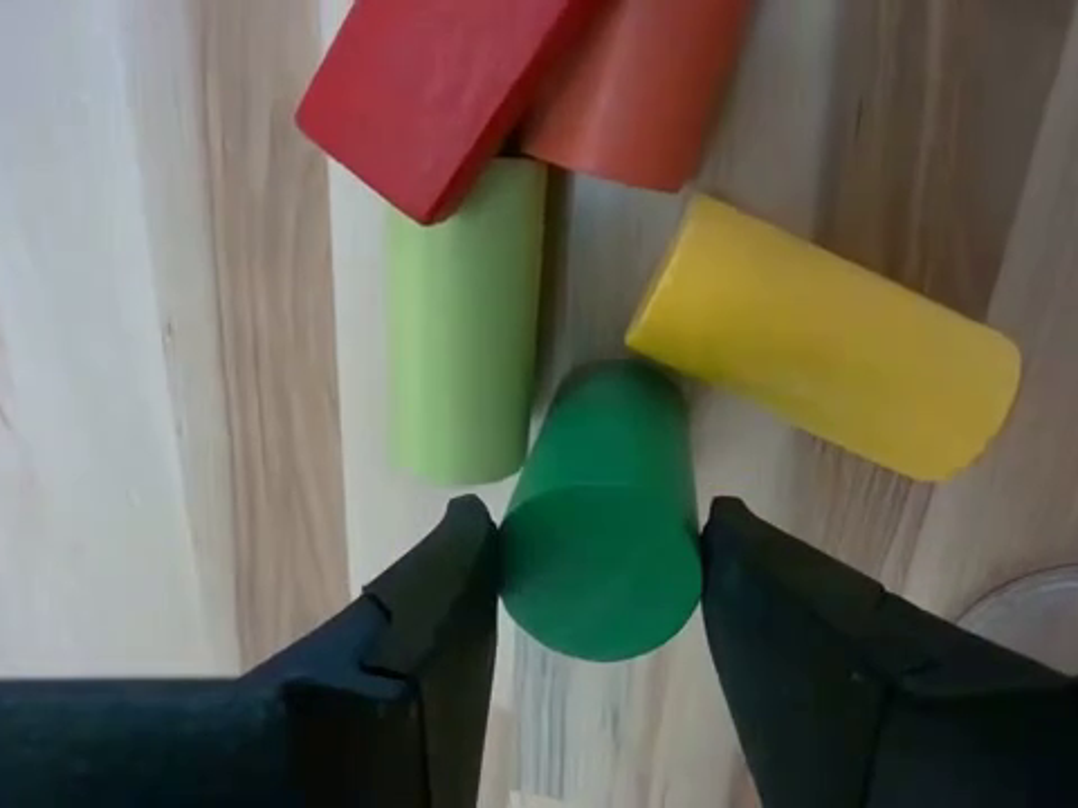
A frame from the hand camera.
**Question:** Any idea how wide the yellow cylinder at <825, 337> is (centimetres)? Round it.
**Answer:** 3cm

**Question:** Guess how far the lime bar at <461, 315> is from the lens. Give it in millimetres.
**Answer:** 126mm

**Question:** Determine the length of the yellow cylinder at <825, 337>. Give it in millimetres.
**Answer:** 60mm

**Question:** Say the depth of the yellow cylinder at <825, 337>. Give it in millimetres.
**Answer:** 116mm

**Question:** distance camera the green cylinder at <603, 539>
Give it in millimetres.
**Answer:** 99mm

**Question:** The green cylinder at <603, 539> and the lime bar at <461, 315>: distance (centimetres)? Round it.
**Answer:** 5cm

